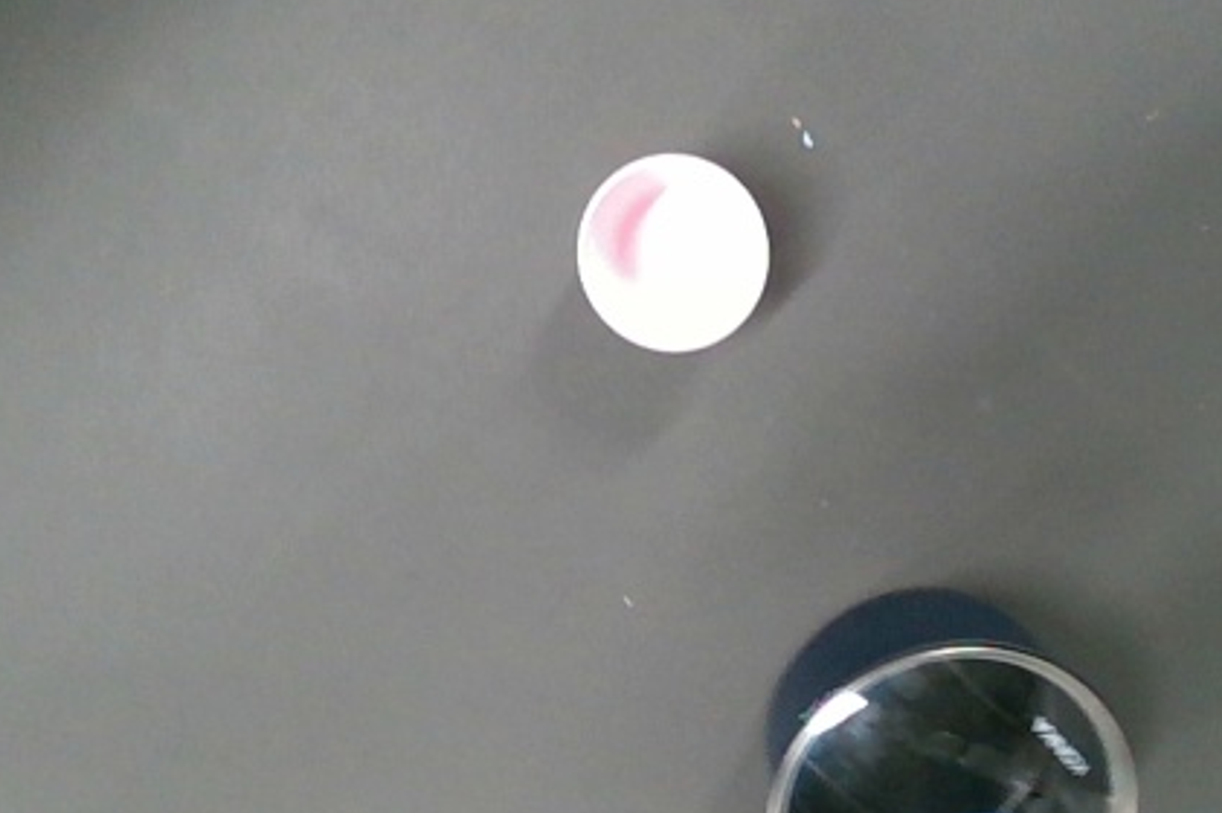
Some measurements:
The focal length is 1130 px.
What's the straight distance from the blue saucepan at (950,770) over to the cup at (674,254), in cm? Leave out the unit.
26.6
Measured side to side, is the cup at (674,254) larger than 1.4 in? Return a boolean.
True
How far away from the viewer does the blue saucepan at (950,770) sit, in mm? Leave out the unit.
518
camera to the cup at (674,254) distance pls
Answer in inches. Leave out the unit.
19.4
